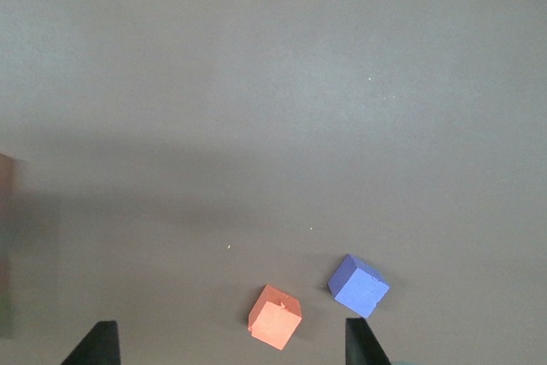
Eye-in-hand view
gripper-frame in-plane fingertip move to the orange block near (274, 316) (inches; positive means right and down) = [+1.5, +7.1]
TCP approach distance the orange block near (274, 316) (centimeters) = 38.0
